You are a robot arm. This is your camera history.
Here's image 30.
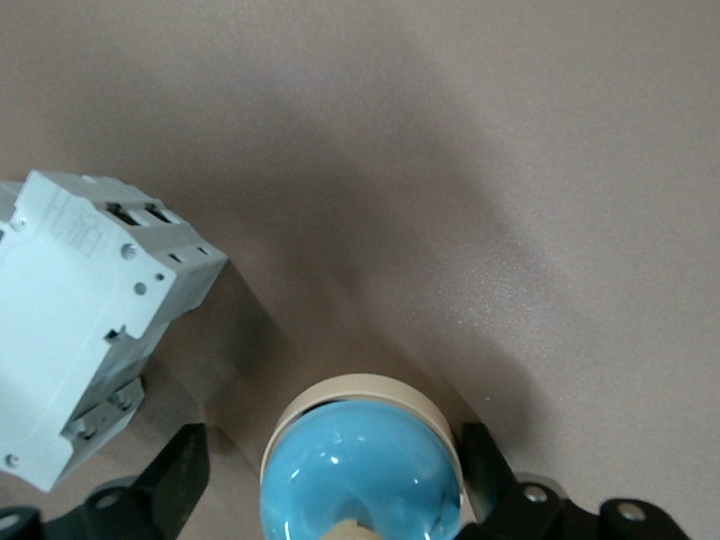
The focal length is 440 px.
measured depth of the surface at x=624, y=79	4.8 inches
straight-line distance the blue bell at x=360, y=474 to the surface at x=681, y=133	5.2 inches
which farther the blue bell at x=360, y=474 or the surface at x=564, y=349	the surface at x=564, y=349
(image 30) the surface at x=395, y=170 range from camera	5.2 inches
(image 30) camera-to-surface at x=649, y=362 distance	5.3 inches
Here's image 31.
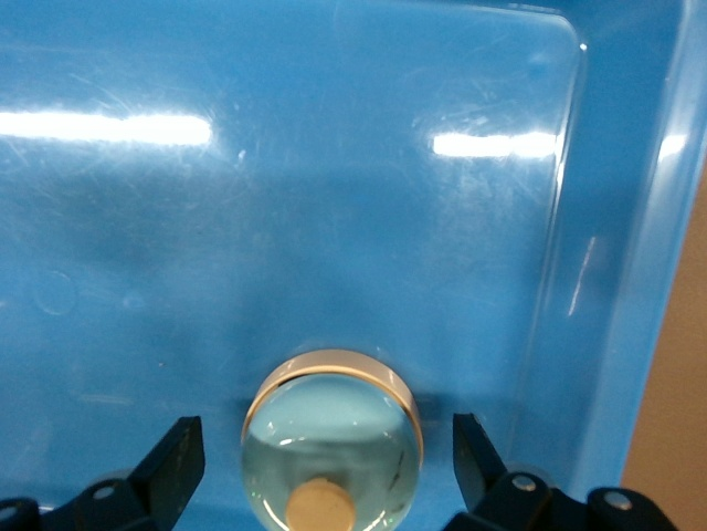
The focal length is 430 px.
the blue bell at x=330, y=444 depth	4.9 inches
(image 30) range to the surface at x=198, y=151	5.3 inches
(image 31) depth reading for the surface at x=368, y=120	5.4 inches
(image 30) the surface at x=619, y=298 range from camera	5.2 inches
